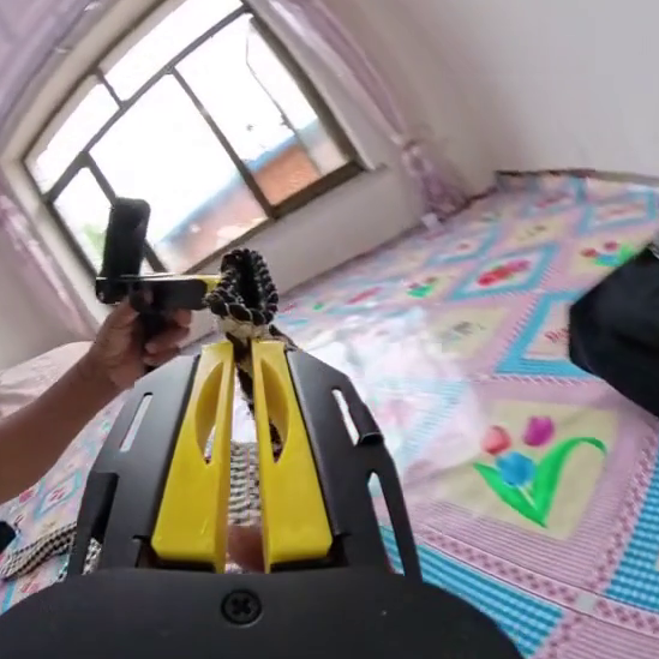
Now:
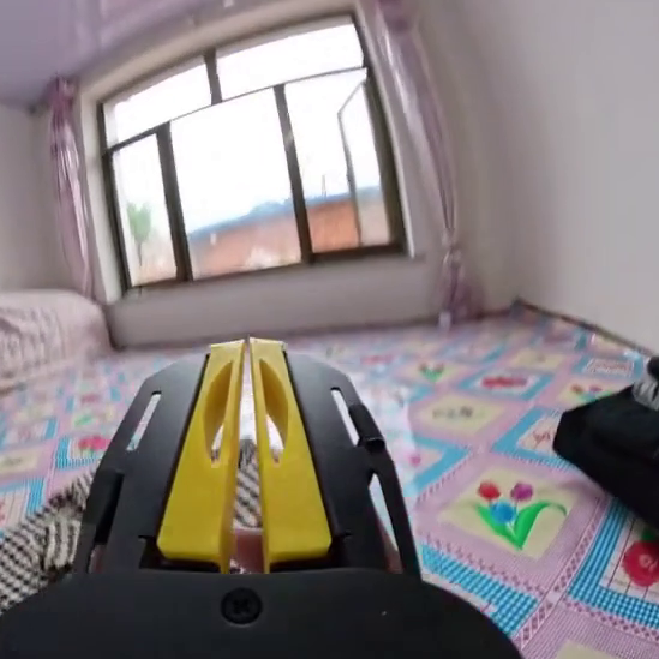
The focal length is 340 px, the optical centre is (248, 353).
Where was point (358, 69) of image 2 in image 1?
[238, 14]
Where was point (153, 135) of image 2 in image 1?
[82, 165]
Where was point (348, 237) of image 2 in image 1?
[306, 177]
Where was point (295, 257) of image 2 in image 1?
[260, 218]
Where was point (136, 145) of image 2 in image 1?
[71, 182]
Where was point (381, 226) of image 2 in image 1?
[333, 153]
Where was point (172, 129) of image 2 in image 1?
[92, 154]
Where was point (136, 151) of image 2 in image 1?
[74, 187]
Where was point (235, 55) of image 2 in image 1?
[121, 59]
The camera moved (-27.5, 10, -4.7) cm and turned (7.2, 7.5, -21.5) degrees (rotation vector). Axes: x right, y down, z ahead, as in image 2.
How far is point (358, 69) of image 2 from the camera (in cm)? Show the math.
In image 1: (238, 14)
Lens distortion: too large to triangulate
Depth by eye ~ 179.4 cm
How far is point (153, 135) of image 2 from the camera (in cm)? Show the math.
In image 1: (82, 165)
Lens distortion: too large to triangulate
Depth by eye ~ 233.5 cm
